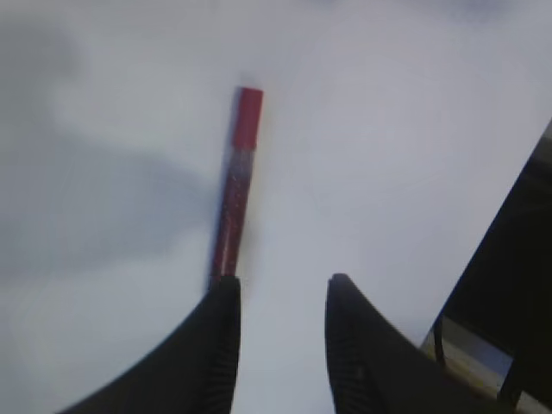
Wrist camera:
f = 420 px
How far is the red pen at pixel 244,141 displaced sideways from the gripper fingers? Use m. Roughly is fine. Probably 0.02 m left.
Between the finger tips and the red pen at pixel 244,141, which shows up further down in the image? The finger tips are further down in the image.
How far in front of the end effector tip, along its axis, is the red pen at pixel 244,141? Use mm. It's 109 mm.
